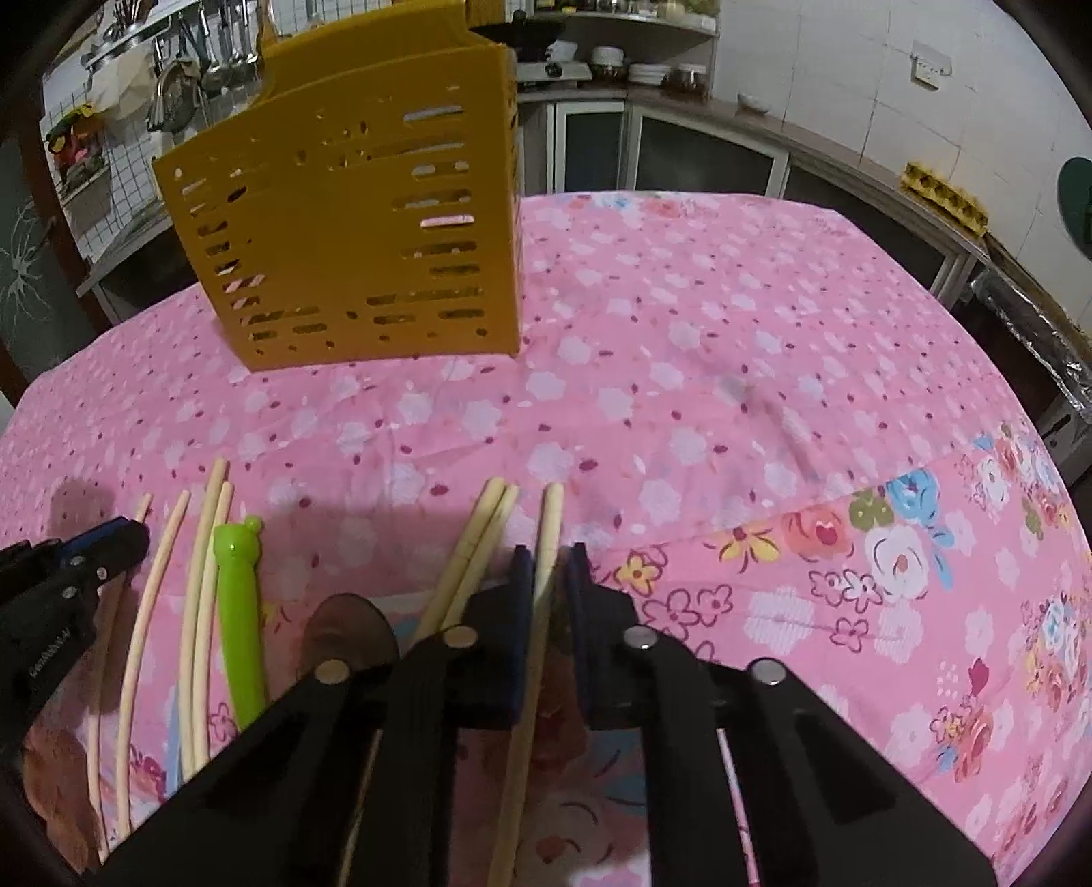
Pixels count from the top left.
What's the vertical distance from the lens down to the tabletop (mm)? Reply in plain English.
The lens's height over the tabletop is 123 mm.
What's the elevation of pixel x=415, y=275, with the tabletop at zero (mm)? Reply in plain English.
Pixel x=415, y=275 is 40 mm above the tabletop.
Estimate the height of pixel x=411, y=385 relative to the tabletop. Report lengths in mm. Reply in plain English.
Pixel x=411, y=385 is 0 mm above the tabletop.
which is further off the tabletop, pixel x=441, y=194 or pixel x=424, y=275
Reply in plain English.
The one that's higher is pixel x=441, y=194.
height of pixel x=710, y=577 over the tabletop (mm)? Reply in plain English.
Relative to the tabletop, the height of pixel x=710, y=577 is 0 mm.
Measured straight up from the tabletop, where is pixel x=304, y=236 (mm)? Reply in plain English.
Measured up from the tabletop, pixel x=304, y=236 is at 66 mm.
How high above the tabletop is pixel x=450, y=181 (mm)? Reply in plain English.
Relative to the tabletop, the height of pixel x=450, y=181 is 78 mm.
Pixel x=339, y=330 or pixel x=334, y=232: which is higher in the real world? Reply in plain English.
Of pixel x=339, y=330 and pixel x=334, y=232, pixel x=334, y=232 is higher.
